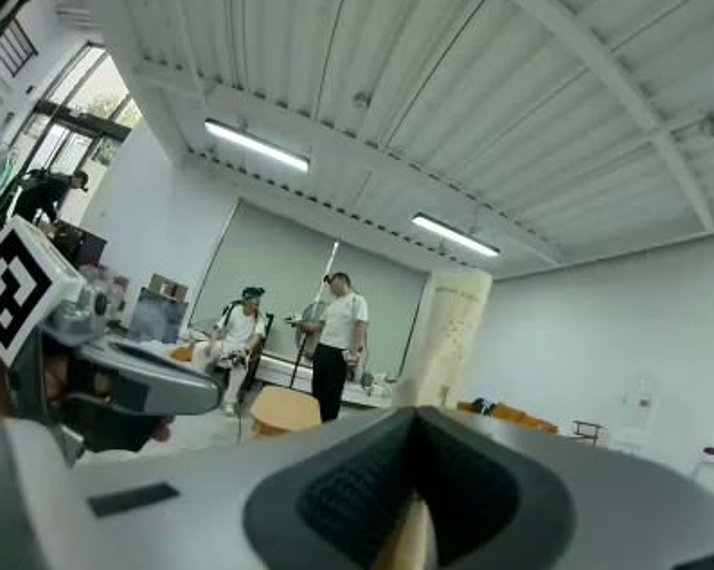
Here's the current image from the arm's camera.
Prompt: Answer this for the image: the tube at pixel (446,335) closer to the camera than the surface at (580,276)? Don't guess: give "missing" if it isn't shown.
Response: Yep.

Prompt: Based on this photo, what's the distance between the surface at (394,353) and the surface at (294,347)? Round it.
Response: ~1.7 metres.

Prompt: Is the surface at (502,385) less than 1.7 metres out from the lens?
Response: Nope.

